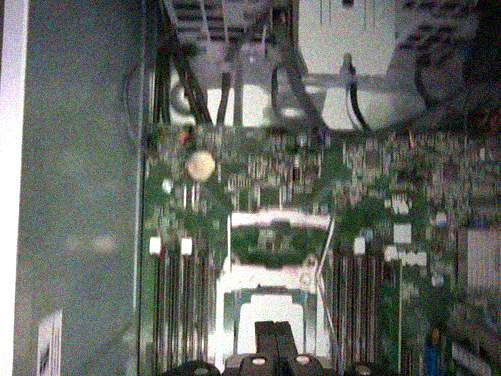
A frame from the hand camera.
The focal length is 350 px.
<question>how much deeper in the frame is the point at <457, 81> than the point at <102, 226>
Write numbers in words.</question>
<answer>eighty-six millimetres</answer>
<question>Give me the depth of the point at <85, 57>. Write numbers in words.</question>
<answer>one hundred fifty-eight millimetres</answer>
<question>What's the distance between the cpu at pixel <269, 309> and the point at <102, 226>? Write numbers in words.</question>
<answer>one hundred twenty-two millimetres</answer>
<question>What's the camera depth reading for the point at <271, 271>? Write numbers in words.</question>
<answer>two hundred thirty-eight millimetres</answer>
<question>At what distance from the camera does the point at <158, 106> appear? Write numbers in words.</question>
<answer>two hundred sixty millimetres</answer>
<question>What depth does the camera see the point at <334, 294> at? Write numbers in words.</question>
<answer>two hundred forty-one millimetres</answer>
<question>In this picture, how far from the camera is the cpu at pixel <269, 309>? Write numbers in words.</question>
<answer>two hundred thirty-five millimetres</answer>
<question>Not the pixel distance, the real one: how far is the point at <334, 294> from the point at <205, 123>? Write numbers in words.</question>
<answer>one hundred fifty-four millimetres</answer>
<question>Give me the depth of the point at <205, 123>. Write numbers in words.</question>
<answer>two hundred fifty-eight millimetres</answer>
